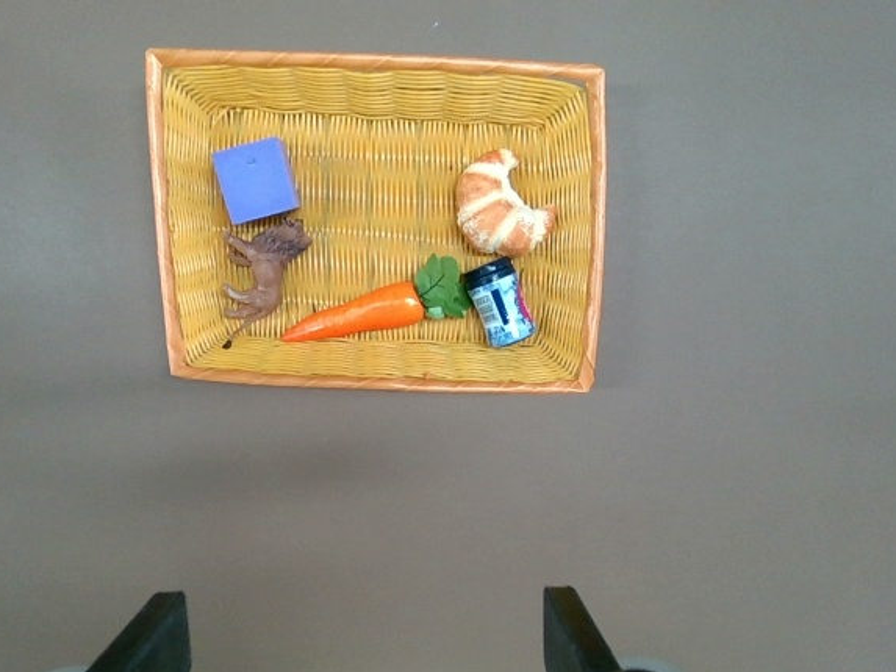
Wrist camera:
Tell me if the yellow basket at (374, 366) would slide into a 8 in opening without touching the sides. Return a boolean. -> False
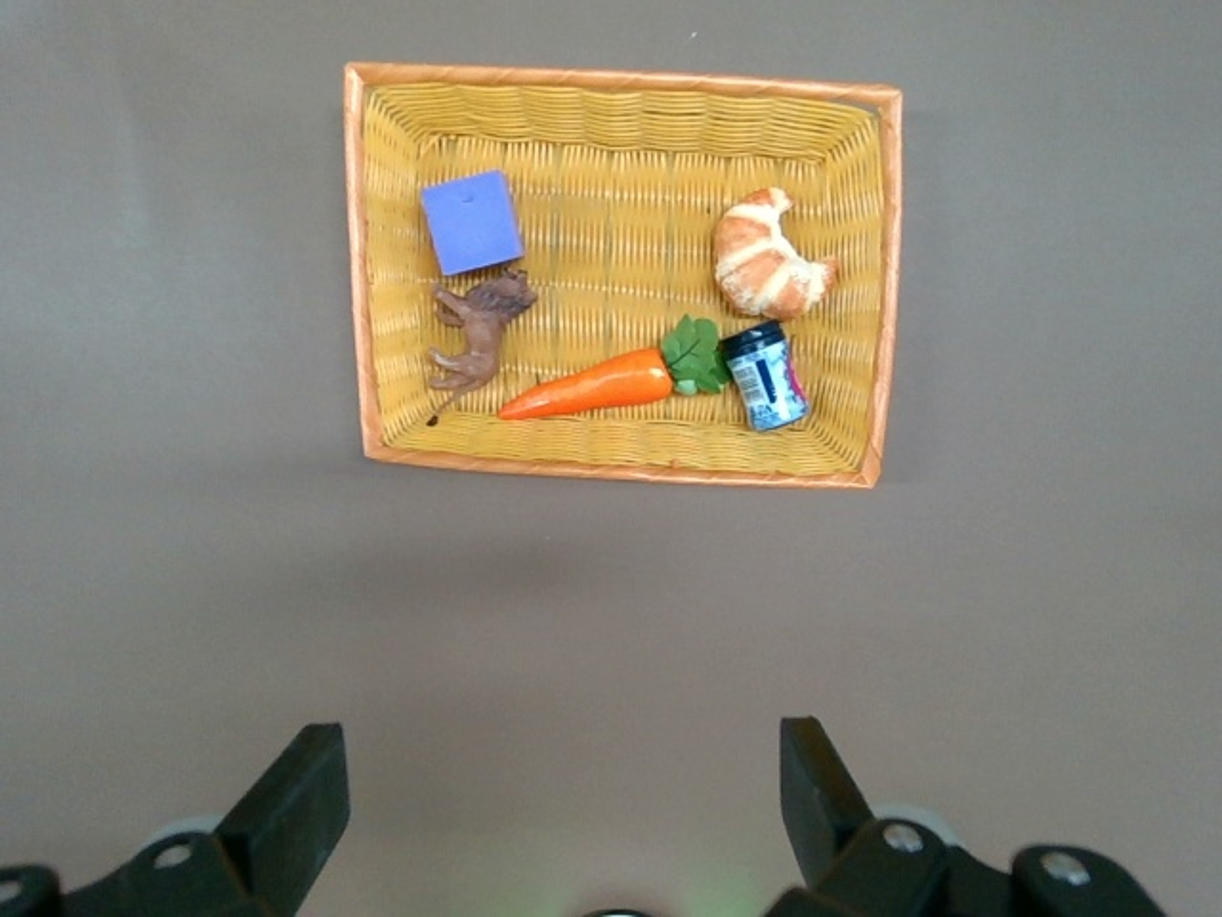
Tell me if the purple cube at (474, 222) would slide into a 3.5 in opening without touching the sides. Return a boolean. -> True
